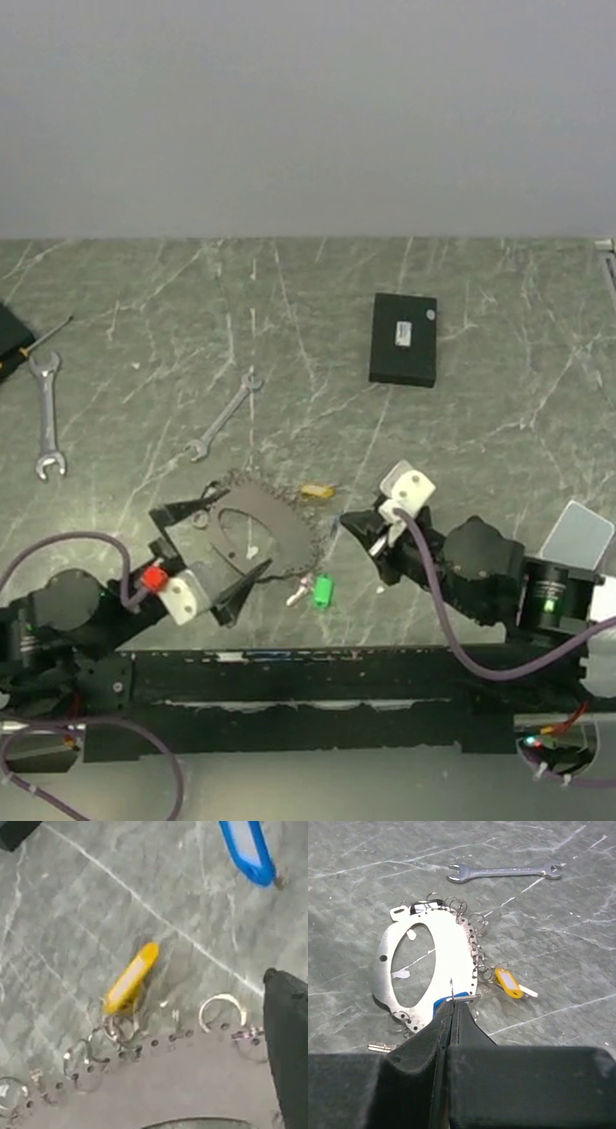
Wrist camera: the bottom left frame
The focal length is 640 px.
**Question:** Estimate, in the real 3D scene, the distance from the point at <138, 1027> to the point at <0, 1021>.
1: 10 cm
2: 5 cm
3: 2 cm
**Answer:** 1

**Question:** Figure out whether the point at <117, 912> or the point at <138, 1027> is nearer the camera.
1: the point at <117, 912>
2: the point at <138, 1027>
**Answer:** 2

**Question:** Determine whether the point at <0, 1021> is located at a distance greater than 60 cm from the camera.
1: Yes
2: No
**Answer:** 2

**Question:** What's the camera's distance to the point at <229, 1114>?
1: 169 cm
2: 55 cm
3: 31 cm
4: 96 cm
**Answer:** 3

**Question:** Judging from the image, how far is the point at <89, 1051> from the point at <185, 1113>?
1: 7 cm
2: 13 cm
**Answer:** 1

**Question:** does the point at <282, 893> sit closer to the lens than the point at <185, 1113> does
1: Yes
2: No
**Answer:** 2

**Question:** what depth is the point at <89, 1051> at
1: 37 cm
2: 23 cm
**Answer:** 1

